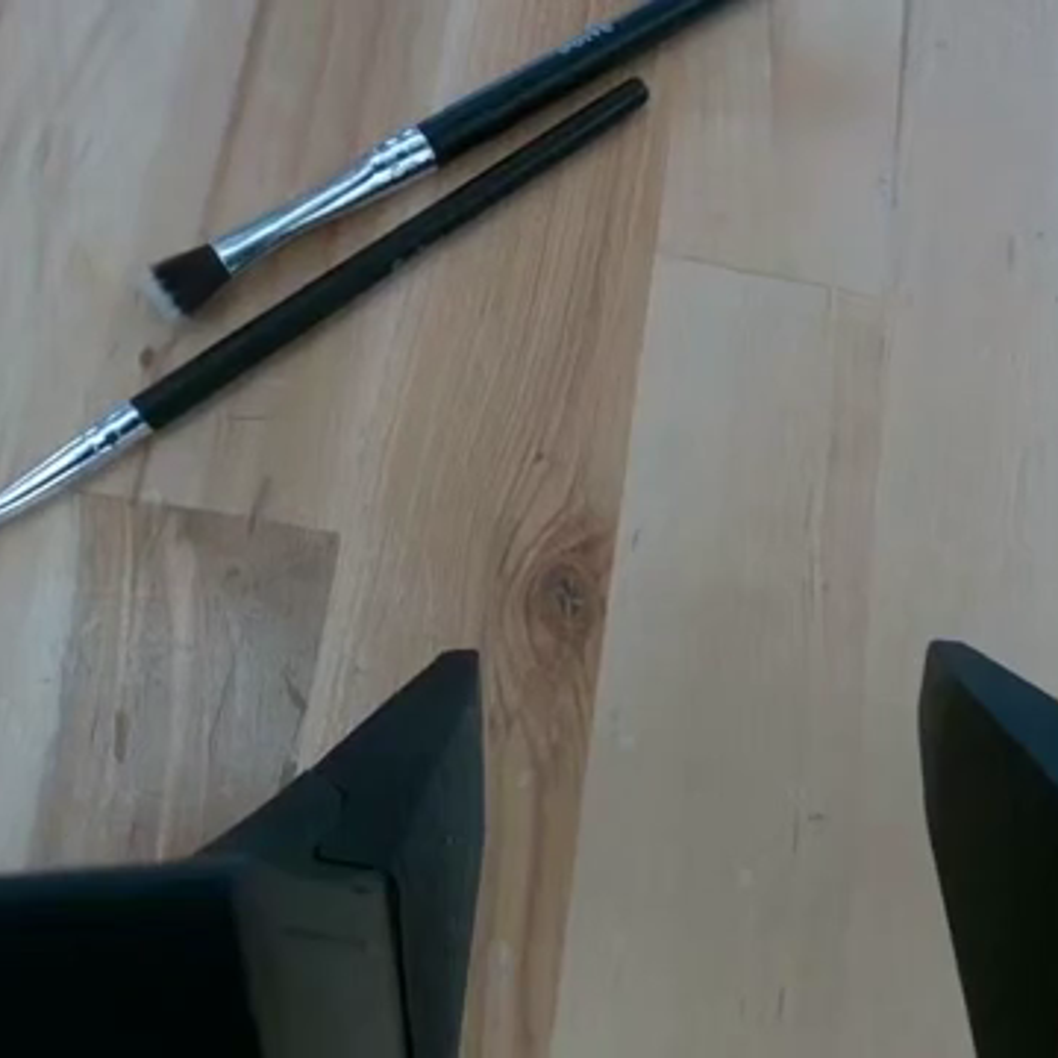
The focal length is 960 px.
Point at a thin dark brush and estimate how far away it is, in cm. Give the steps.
Location: (189, 277)
Edge pixels: (156, 301), (220, 258)
Size in the image = √((220 − 156)² + (301 − 258)²) = 77 px
True size ≈ 1.2 cm
Depth = focal length × true size / size in the image = 960 × 1.2 / 77 = 15.0 cm
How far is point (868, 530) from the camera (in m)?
0.16
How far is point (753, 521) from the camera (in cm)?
16.1
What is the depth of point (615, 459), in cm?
16.0
